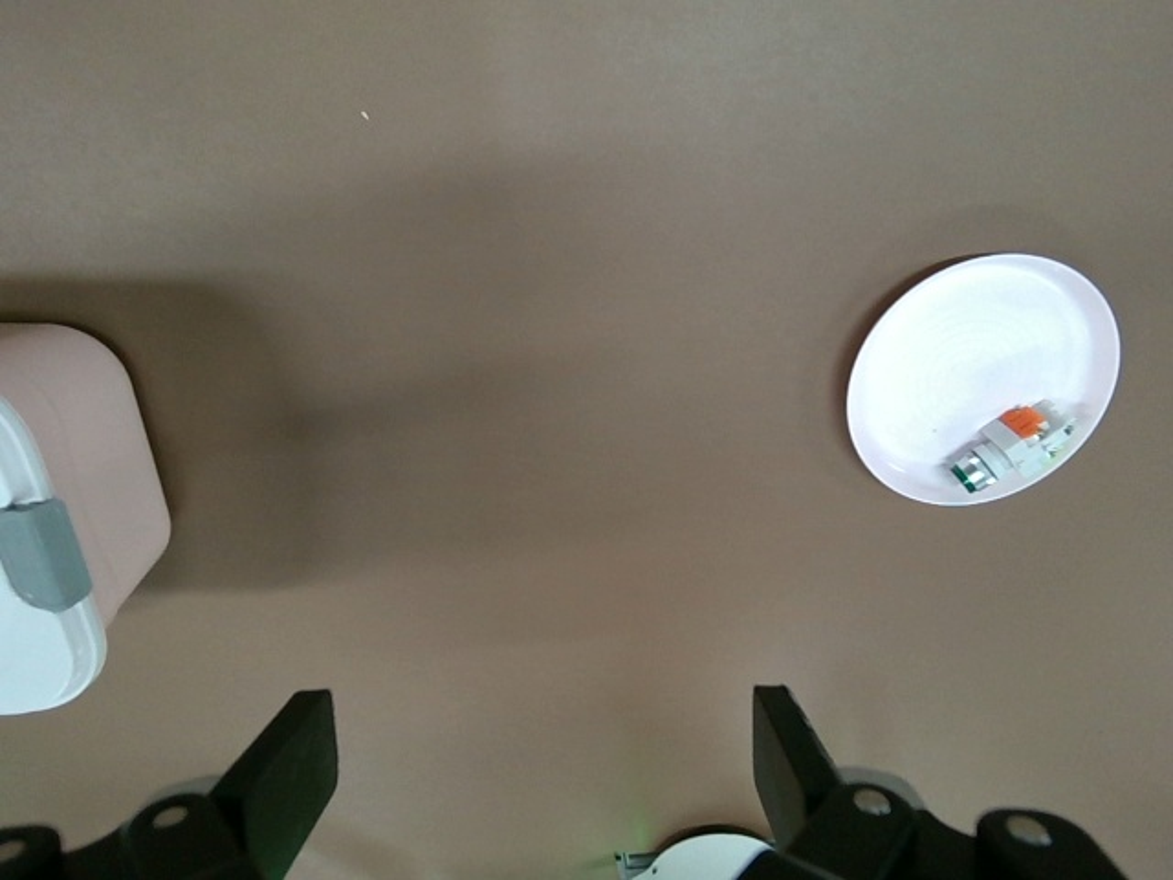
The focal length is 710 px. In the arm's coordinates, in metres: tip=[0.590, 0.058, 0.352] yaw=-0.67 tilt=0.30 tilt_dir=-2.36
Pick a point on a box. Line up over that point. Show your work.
Box: pixel (46, 475)
Where the gripper would land: (588, 321)
Offset right in the image ≈ -0.286 m
Offset up in the image ≈ -0.046 m
Image right, in the arm's axes = (cos(yaw), sin(yaw)) = (cos(-0.67), sin(-0.67)) = (0.784, -0.621)
Image up, in the arm's axes = (-sin(yaw), cos(yaw)) = (0.621, 0.784)
Move = offset right × image right + offset up × image up = -0.286 × (0.784, -0.621) + (-0.046) × (0.621, 0.784) = (-0.253, 0.142) m
New position = tip + move = (0.590, 0.058) + (-0.253, 0.142) = (0.337, 0.200) m
Length of the move = √((-0.253)² + 0.142²) = 0.290 m
Lined up to begin with (within 0.02 m)? 0.290 ≥ 0.02, so no
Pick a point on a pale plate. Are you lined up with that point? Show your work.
Pale plate: pixel (972, 351)
Where the gripper would land: (588, 321)
Offset right in the image ≈ 0.270 m
Offset up in the image ≈ -0.021 m
Image right, in the arm's axes = (cos(yaw), sin(yaw)) = (cos(-0.67), sin(-0.67)) = (0.784, -0.621)
Image up, in the arm's axes = (-sin(yaw), cos(yaw)) = (0.621, 0.784)
Move = offset right × image right + offset up × image up = 0.270 × (0.784, -0.621) + (-0.021) × (0.621, 0.784) = (0.199, -0.184) m
New position = tip + move = (0.590, 0.058) + (0.199, -0.184) = (0.789, -0.126) m
Length of the move = √(0.199² + (-0.184)²) = 0.271 m
Lined up (within 0.02 m)? 0.271 ≥ 0.02, so no
